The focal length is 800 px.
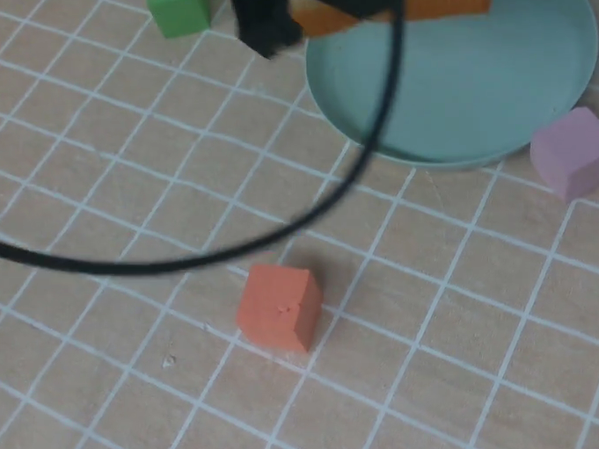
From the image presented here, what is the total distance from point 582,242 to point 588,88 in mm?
109

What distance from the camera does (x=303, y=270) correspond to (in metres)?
0.436

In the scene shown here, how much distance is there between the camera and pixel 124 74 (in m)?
0.586

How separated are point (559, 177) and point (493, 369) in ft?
0.377

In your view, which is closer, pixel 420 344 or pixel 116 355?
pixel 420 344

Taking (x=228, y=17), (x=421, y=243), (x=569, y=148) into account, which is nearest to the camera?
(x=569, y=148)

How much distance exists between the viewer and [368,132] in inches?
19.88

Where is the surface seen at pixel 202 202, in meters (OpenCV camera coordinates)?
(-0.062, -0.014, 0.516)

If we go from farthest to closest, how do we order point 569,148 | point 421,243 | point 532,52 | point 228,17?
point 228,17, point 532,52, point 421,243, point 569,148

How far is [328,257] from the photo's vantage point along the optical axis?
1.562 ft

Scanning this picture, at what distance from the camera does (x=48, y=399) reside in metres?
0.472

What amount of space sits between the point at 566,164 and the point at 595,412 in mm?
132

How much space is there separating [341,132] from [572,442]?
8.82 inches

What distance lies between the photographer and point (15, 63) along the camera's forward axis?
61.5 cm

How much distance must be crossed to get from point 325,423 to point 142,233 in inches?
6.89

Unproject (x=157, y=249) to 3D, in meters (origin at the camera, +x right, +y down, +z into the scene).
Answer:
(-0.088, 0.015, 0.505)

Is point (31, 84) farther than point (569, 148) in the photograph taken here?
Yes

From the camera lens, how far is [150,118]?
1.835 feet

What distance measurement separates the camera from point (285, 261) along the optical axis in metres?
0.481

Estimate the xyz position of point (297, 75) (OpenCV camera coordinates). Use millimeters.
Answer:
(-1, -103, 549)

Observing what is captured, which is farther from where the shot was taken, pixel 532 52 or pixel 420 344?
pixel 532 52

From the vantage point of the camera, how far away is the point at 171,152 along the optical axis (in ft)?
1.774

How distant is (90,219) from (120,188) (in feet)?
0.092
